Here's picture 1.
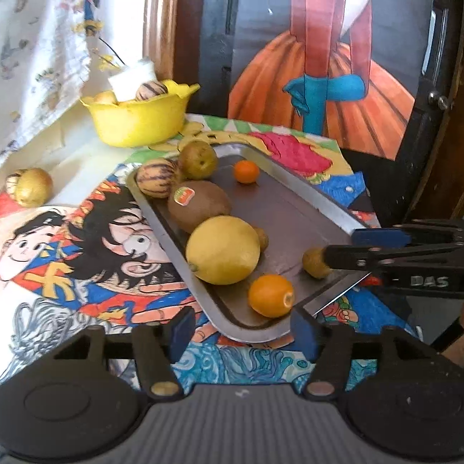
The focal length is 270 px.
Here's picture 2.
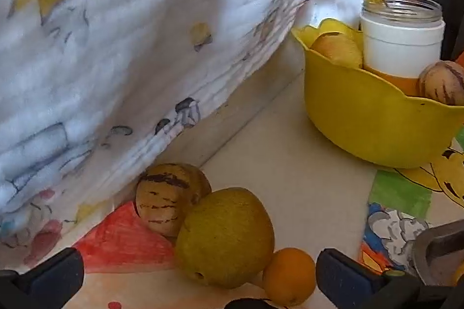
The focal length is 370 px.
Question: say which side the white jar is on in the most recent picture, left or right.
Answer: right

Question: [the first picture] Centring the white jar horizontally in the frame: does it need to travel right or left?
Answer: right

